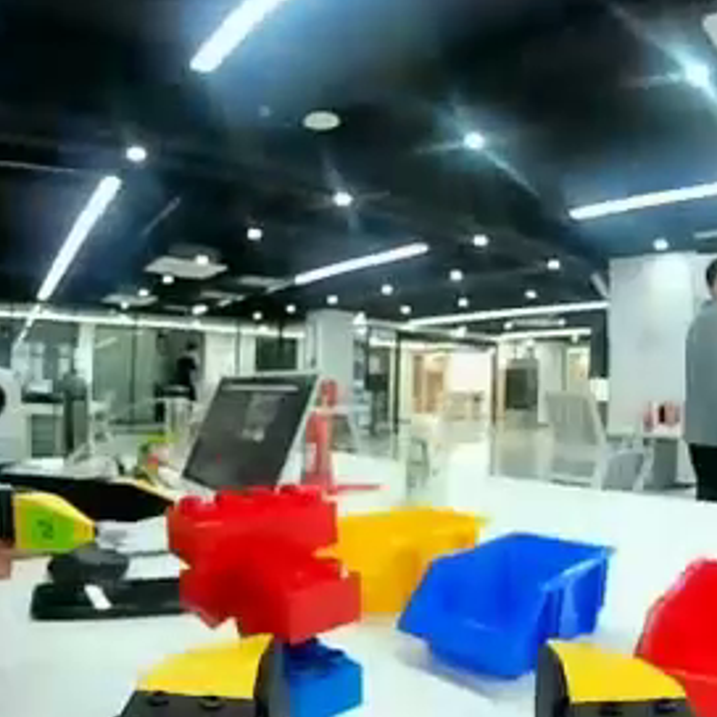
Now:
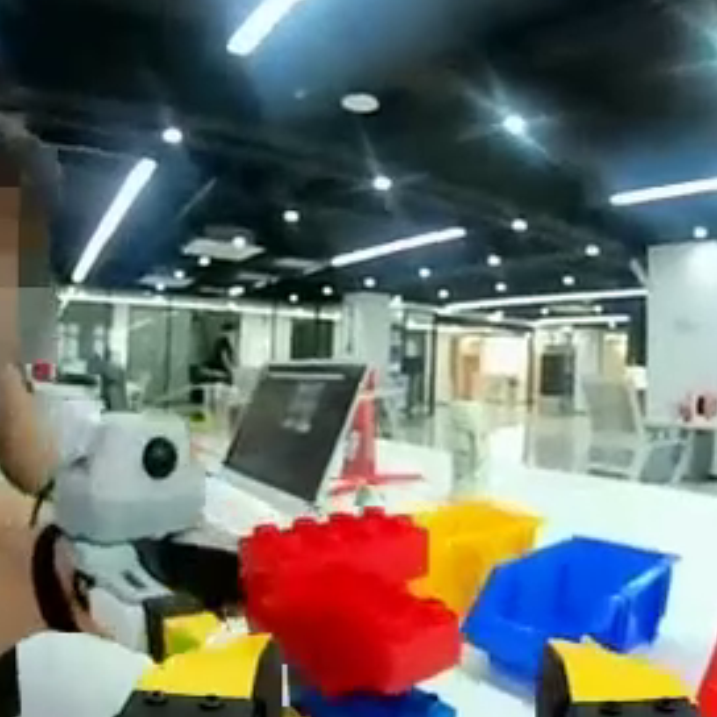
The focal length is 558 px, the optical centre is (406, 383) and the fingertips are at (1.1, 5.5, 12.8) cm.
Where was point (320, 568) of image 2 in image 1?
[237, 531]
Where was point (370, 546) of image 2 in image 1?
[283, 516]
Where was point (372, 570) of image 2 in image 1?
[285, 535]
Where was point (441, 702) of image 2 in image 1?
[347, 658]
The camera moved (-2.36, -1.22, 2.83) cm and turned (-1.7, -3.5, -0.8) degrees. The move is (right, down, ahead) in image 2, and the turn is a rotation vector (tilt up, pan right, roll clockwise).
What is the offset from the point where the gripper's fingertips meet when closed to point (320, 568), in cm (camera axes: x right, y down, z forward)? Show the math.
In image 1: (237, 531)
Lens distortion: small
Corrected for the turn = (237, 531) rotated by (1.7, 3.5, 0.8) degrees = (273, 509)
Disparity in y = 509 − 568 = -59 px
Pixels from centre = 509 − 383 = 126 px
Depth = (focal length × move down − pixels from centre × move ahead) ÷ disparity = (558 × (-1.22) − 126 × 2.83) ÷ (-59) = (-680.76 − 356.58) ÷ (-59) = -1037.34 ÷ (-59) = 17.6 cm
Right of the camera ≈ -2.8 cm
Down from the camera ≈ 6.1 cm
From the fingertips = (right, down, depth) − fingertips = (-2.8, 6.1, 17.6) − (1.1, 5.5, 12.8) = (-3.9, 0.6, 4.8) cm
Is that point where the fingertips would close? no
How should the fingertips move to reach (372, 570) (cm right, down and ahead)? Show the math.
In image 1: (285, 535)
Lens distortion: small
Corrected for the turn = (285, 535) rotated by (1.7, 3.5, 0.8) degrees = (319, 514)
Disparity in y = 514 − 570 = -56 px
Pixels from centre = 514 − 383 = 131 px
Depth = (focal length × move down − pixels from centre × move ahead) ÷ disparity = (558 × (-1.22) − 131 × 2.83) ÷ (-56) = (-680.76 − 370.73) ÷ (-56) = -1051.49 ÷ (-56) = 18.8 cm
Right of the camera ≈ -1.2 cm
Down from the camera ≈ 6.6 cm
From the fingertips = (right, down, depth) − fingertips = (-1.2, 6.6, 18.8) − (1.1, 5.5, 12.8) = (-2.3, 1.1, 6.0) cm
Is that point where the fingertips would close? no
